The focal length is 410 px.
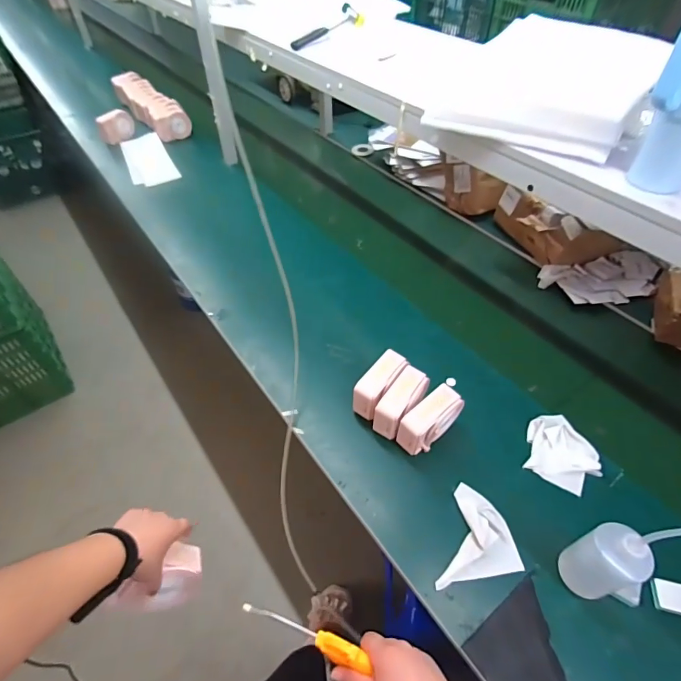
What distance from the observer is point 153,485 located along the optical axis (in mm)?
1565

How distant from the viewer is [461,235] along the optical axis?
1.447 metres

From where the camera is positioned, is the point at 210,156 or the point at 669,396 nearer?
the point at 669,396

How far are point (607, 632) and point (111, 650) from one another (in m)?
1.141

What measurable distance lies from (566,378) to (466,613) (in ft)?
1.689

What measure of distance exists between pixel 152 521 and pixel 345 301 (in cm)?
66.0

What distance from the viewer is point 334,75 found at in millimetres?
937

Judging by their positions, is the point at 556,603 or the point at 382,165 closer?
the point at 556,603

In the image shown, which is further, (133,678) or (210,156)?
(210,156)

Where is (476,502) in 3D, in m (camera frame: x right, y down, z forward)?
(0.237, 0.283, 0.724)

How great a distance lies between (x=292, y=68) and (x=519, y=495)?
3.501 ft

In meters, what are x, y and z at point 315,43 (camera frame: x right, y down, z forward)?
(-0.061, -0.713, 0.991)

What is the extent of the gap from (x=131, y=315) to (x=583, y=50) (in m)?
1.863

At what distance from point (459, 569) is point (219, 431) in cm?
137.7

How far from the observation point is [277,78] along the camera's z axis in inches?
72.60

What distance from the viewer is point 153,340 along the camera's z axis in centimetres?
186.5

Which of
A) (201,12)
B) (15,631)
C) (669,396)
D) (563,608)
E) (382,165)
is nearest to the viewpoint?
(15,631)

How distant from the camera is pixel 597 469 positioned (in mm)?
750

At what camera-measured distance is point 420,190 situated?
55.91 inches

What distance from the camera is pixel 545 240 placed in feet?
3.605

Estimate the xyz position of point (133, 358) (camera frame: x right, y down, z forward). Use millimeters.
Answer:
(-918, 79, 1829)

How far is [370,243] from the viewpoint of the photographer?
1.230 m

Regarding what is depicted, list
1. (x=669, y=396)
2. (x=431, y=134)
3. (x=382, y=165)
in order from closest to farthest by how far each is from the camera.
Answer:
(x=431, y=134)
(x=669, y=396)
(x=382, y=165)
